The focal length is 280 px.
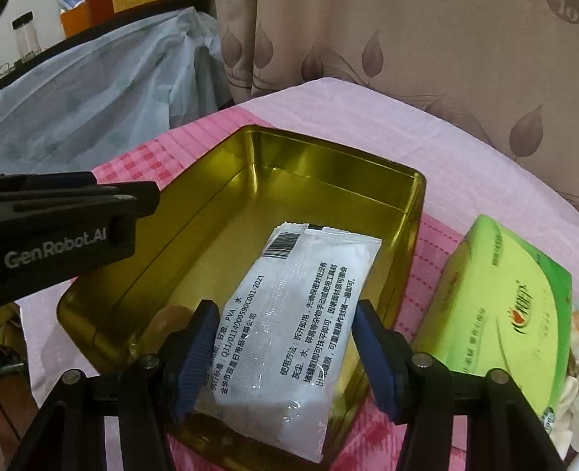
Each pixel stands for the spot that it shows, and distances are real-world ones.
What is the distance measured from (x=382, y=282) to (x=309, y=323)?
0.365 feet

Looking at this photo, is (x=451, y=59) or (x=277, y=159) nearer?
(x=277, y=159)

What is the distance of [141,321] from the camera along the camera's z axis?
17.8cm

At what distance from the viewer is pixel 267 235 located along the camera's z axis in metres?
0.230

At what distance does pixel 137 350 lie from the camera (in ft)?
0.531

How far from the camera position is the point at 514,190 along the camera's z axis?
274mm

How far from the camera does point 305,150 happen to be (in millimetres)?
252

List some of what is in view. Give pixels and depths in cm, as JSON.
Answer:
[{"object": "tissue pack", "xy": [502, 316], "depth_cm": 10.9}, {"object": "tin", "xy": [241, 178], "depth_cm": 27.3}, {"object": "white pack", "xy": [296, 334], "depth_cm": 10.5}]

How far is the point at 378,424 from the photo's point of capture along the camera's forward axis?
0.134 metres

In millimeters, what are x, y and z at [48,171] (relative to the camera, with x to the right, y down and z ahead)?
(-640, -168, 530)

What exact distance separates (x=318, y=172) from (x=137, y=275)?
0.606 feet

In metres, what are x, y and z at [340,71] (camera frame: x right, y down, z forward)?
(0.102, -0.323, 0.482)

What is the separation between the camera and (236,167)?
268 mm

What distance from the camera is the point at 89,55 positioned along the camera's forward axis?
448mm

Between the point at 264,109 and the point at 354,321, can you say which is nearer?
the point at 354,321

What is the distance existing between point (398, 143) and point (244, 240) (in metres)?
0.238

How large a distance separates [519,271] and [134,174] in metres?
0.369

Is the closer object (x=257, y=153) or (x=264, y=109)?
(x=257, y=153)
